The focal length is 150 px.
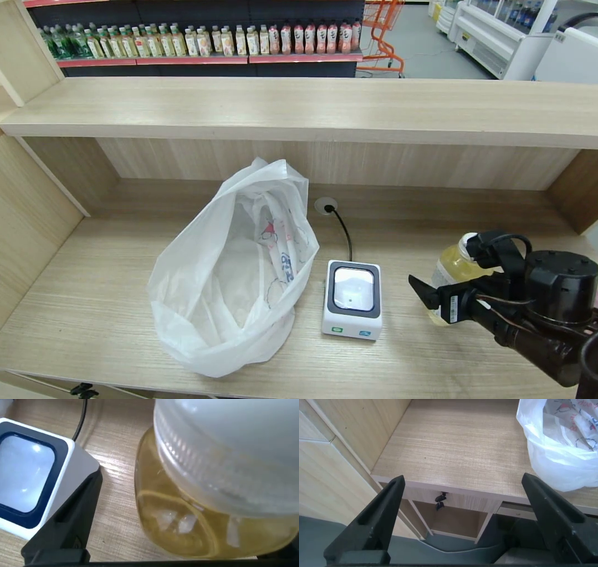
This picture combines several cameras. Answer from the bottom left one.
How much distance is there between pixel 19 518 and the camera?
14.3 cm

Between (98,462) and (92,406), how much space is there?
94mm

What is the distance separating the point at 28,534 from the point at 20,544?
0.166ft

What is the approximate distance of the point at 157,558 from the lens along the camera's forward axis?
16.4 cm

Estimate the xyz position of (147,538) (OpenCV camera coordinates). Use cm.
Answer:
(-0.2, 6.4, 16.9)

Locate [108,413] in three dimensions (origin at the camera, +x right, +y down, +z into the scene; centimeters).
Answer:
(-6.0, -10.0, 22.1)

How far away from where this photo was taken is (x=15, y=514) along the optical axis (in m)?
0.145

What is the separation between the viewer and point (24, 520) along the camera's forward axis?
142 millimetres

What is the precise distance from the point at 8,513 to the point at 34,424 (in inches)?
5.29

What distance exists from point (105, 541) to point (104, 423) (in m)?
0.156

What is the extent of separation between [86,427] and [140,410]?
0.082 meters

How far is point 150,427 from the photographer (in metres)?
0.211

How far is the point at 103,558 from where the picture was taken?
163 mm

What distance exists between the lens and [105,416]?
8.64 inches

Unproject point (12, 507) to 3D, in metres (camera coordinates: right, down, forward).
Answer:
(-0.135, 0.025, 0.147)

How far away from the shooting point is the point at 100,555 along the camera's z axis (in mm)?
163

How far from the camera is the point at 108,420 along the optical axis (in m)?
0.217
